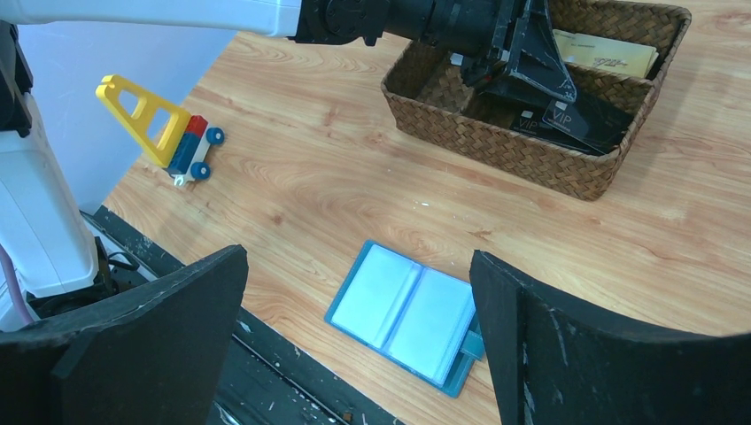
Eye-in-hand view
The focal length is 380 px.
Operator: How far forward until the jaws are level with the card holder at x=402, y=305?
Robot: about 9.4 centimeters
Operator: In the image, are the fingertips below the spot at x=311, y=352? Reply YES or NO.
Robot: NO
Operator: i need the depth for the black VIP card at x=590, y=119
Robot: about 38.3 centimeters
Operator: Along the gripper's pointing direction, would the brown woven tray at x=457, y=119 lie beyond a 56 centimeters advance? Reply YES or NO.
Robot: NO
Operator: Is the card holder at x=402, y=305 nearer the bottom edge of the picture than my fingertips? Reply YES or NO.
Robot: YES
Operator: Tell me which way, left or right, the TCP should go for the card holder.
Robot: right
